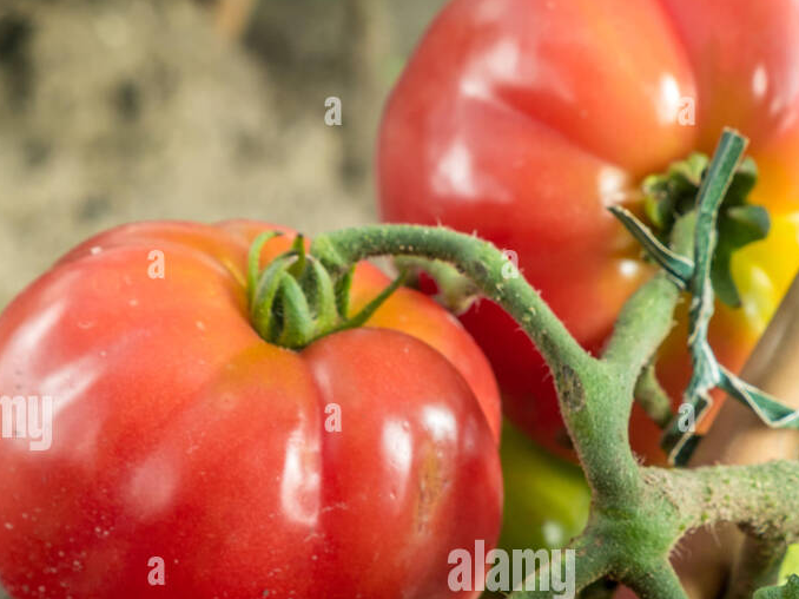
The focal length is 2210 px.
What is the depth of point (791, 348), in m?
0.364
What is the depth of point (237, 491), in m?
0.322
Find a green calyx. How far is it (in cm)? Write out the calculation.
Location: (303, 294)
Edges: (248, 285), (381, 303)
Size in pixels = √((381 − 248)² + (303 − 285)²) = 134 px
Real size ≈ 2.0 cm
Distance = focal length × real size / size in pixels = 2210 × 2.0 / 134 = 33.0 cm
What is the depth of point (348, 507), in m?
0.326
